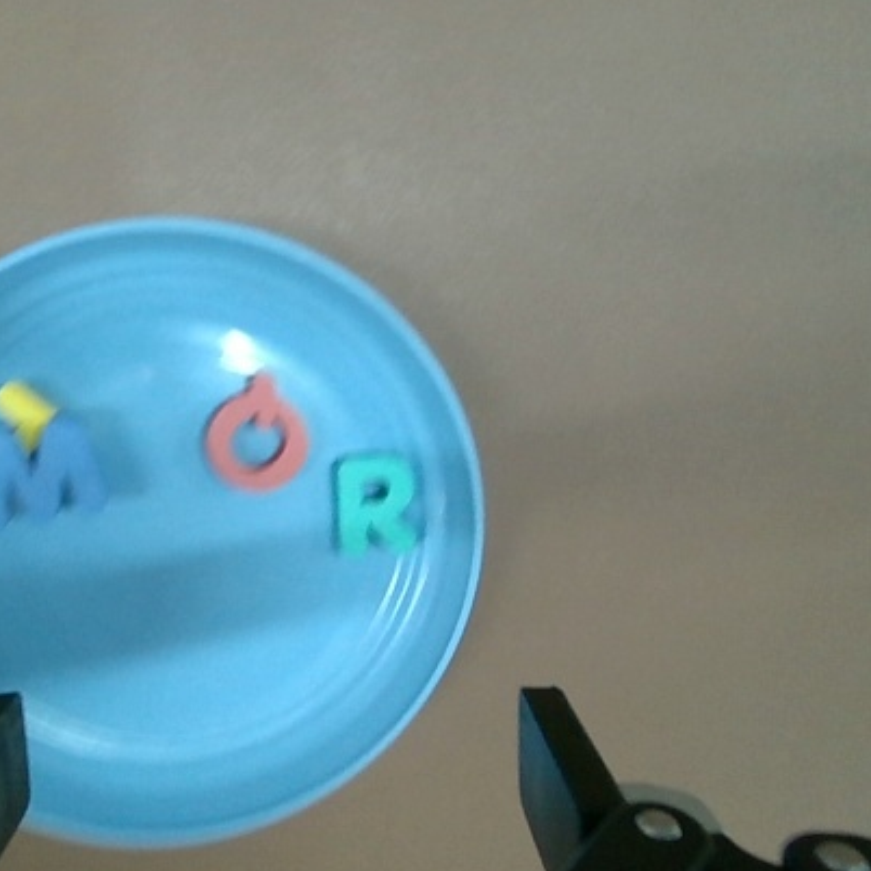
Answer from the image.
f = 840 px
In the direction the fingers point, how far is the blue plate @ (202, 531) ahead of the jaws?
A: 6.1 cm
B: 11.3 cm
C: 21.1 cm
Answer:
B
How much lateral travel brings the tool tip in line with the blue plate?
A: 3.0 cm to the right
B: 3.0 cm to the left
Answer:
B
